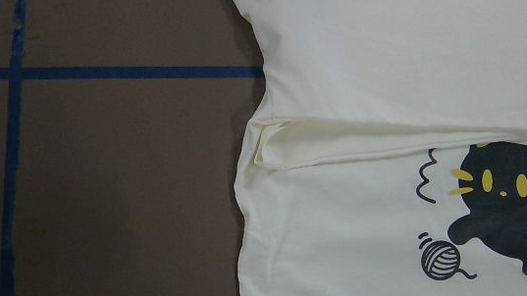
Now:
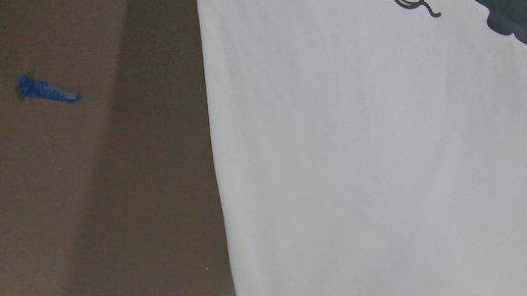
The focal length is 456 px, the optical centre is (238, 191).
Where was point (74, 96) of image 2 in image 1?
out of view
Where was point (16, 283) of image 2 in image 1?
out of view
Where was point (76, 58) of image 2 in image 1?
out of view
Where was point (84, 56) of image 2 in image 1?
out of view
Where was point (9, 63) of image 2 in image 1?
out of view
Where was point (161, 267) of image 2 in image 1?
out of view
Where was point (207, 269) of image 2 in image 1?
out of view
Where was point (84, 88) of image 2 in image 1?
out of view
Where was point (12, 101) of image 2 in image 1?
out of view
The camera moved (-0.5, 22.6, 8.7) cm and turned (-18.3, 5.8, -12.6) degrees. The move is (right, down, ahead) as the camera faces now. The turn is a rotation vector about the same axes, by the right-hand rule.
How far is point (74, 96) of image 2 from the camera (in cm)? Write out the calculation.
Same point in image 1: out of view, so can't triangulate
Depth by eye ≈ 27.9 cm
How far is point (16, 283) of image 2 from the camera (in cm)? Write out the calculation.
Same point in image 1: out of view, so can't triangulate
Depth by eye ≈ 29.0 cm
